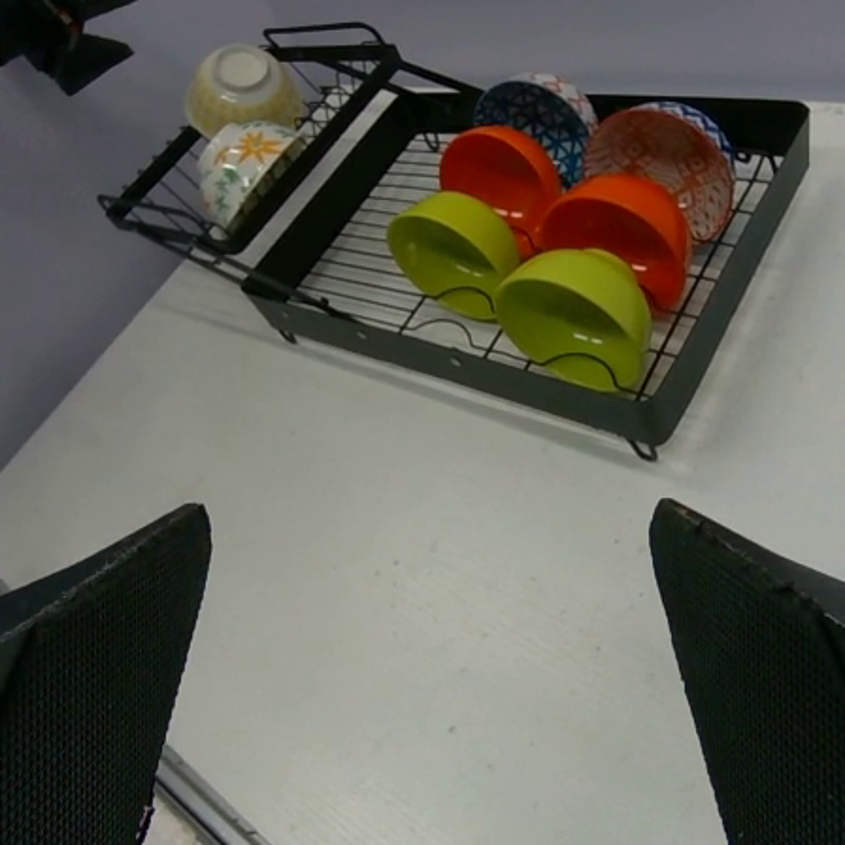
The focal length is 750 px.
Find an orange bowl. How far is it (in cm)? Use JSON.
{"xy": [625, 217], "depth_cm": 48.7}
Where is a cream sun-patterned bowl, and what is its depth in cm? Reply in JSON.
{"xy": [248, 153], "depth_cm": 60.0}
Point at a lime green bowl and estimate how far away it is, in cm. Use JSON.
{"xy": [555, 295], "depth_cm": 49.4}
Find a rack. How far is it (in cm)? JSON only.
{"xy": [329, 283], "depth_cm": 71.0}
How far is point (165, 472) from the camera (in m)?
0.669
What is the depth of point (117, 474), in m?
0.692
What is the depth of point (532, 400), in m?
0.519
